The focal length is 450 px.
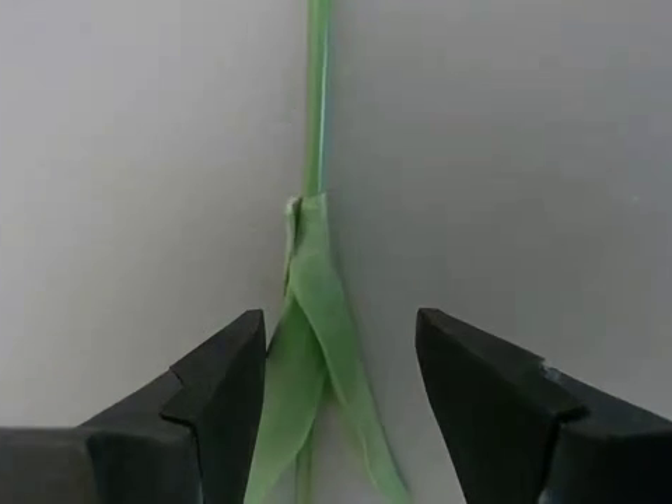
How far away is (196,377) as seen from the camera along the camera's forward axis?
0.07 metres

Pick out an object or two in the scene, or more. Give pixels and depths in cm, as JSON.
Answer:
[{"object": "tulip stem", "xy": [319, 98], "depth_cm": 9.7}]

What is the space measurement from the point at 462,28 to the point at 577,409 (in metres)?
0.07

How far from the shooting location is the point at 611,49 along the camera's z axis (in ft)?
0.30

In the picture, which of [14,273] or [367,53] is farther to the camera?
[14,273]

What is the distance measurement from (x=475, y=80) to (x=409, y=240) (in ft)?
0.12

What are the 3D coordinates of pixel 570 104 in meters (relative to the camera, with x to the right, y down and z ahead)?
(0.047, -0.030, 0.095)

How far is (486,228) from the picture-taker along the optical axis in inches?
4.15

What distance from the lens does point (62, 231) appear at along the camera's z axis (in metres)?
0.11

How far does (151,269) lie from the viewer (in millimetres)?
113

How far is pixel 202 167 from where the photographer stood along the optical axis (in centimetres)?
10.3

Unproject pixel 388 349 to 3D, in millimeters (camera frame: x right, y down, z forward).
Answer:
(13, 25, 117)

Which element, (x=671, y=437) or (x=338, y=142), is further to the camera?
(x=338, y=142)

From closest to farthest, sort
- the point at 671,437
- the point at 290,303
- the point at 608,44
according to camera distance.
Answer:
1. the point at 671,437
2. the point at 608,44
3. the point at 290,303

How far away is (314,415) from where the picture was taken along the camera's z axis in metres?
0.12

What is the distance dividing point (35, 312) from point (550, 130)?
0.14m

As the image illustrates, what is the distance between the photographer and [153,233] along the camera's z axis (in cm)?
10.9

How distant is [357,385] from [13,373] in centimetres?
10.3
